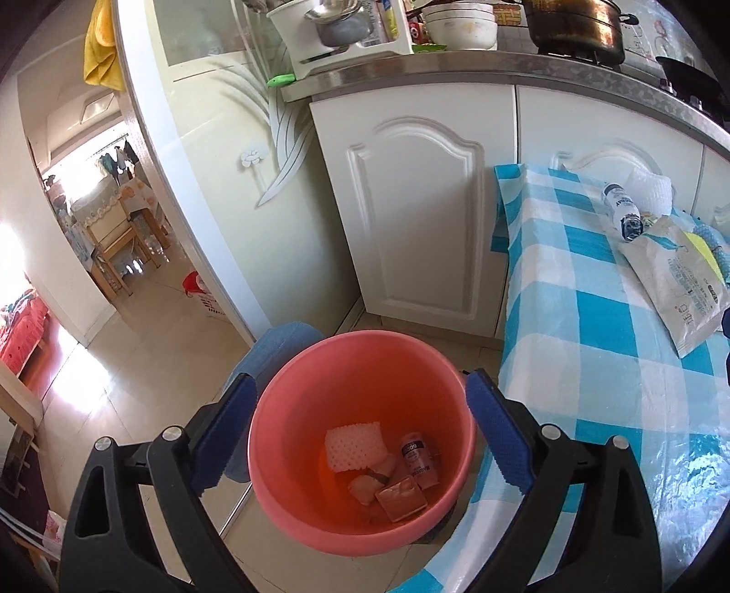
The camera is separated from pixel (332, 465) by 14.3 inches.
From the lens, the brown packet @ (402, 497) is about 13.3 inches away.
Between the pink bucket @ (292, 410) and the small pink bottle @ (418, 459), the greater distance from the camera belongs to the small pink bottle.
The camera is separated from pixel (138, 194) by 67.5 inches.
From where the picture was taken, pixel (298, 279) is about 28.1 inches away.
Pixel (520, 148) and pixel (259, 225) differ in depth, and the closer of them is pixel (520, 148).
